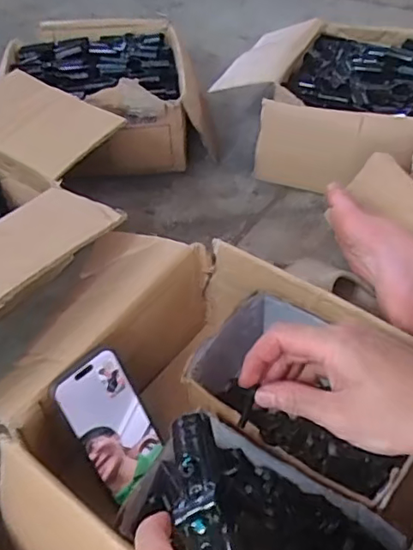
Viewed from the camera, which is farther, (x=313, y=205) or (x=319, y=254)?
(x=313, y=205)

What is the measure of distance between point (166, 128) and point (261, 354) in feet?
1.937

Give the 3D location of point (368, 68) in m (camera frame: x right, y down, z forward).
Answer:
(0.288, -0.366, 0.991)

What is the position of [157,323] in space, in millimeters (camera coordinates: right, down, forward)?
(-53, 51, 616)

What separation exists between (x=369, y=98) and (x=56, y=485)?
749 mm

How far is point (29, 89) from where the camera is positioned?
0.832m

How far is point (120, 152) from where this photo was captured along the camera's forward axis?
36.53 inches

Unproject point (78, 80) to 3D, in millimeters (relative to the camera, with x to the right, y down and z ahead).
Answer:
(-229, -348, 989)

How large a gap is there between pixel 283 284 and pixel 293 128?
0.358 m

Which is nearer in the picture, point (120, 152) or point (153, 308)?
point (153, 308)

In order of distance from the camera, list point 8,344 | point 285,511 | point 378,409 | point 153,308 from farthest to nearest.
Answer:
point 8,344, point 153,308, point 285,511, point 378,409

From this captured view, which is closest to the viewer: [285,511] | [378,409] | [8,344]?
[378,409]

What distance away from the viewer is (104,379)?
0.532 meters

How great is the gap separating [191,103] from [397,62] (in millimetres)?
399

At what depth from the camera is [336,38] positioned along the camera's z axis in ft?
3.477

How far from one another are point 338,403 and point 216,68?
1151 millimetres

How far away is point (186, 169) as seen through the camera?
3.241ft

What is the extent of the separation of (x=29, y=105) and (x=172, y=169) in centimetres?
27.3

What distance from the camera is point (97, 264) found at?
67.6 cm

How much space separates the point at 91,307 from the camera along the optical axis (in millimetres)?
601

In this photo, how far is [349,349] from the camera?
36.9 cm

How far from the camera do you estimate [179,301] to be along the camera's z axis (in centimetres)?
63.1

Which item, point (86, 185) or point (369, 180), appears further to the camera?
point (86, 185)
